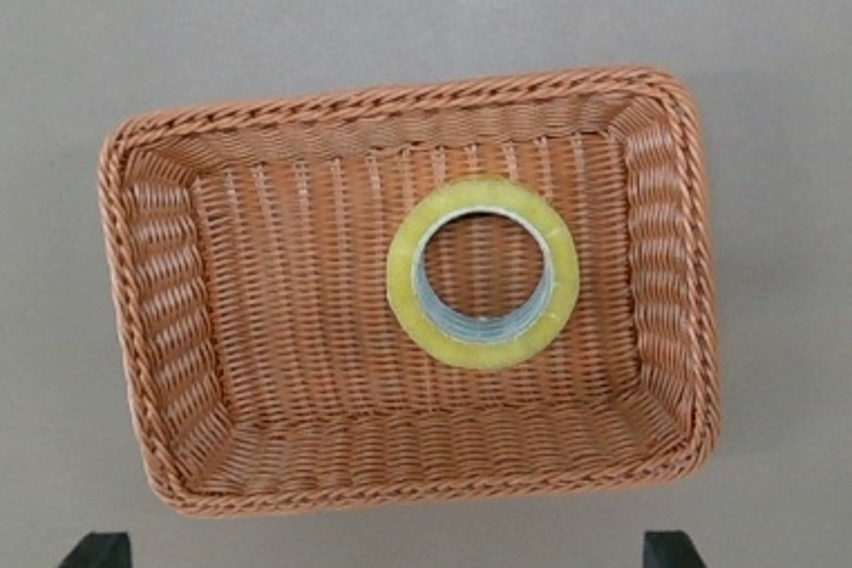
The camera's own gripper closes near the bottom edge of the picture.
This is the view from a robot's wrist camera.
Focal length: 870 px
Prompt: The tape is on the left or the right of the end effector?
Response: right

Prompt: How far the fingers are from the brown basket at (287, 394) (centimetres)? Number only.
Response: 41.8

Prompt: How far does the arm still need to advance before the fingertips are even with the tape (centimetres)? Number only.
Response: 34.9

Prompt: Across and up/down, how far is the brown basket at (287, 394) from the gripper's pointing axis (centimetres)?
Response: left 9.4, then down 8.5

